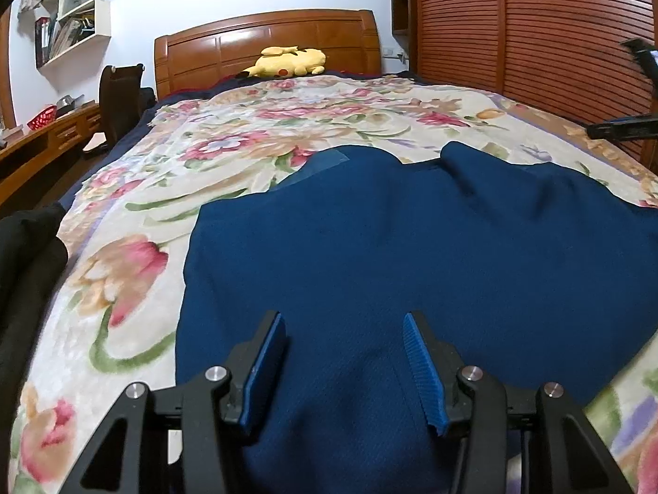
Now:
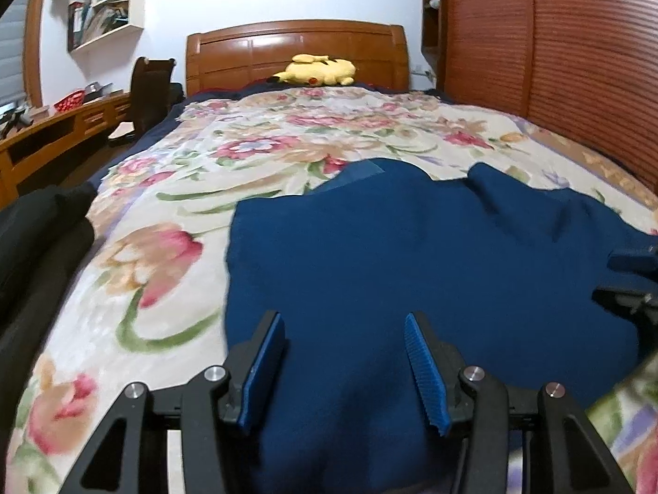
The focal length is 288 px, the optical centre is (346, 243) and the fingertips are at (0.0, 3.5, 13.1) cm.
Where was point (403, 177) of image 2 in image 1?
[370, 163]
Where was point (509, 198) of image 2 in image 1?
[486, 177]
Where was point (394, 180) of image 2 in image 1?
[361, 167]
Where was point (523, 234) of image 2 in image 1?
[500, 217]
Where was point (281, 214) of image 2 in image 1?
[243, 214]
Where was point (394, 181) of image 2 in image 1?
[360, 169]
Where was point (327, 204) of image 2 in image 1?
[291, 199]
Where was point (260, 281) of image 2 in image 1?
[211, 294]
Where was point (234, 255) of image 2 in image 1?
[190, 265]
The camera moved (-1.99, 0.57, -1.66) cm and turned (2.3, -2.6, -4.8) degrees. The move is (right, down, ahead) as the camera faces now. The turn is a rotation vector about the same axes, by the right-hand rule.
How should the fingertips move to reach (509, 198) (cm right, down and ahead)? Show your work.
Match in image 1: (486, 177)
Lens distortion: too large to triangulate
Estimated depth ~ 29.0 cm
Right of the camera ~ 18.8 cm
Down from the camera ~ -5.2 cm
Offset = (right, down, depth) - fingertips = (18.8, -5.2, 29.0) - (0.0, 3.5, 13.1) = (18.8, -8.7, 15.9) cm
If I closed now, would that point be between the fingertips? no
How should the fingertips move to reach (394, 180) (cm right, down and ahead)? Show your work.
Match in image 1: (361, 167)
Lens distortion: too large to triangulate
Estimated depth ~ 31.9 cm
Right of the camera ~ 5.5 cm
Down from the camera ~ -7.2 cm
Offset = (right, down, depth) - fingertips = (5.5, -7.2, 31.9) - (0.0, 3.5, 13.1) = (5.5, -10.7, 18.8) cm
If I closed now, would that point be between the fingertips? no
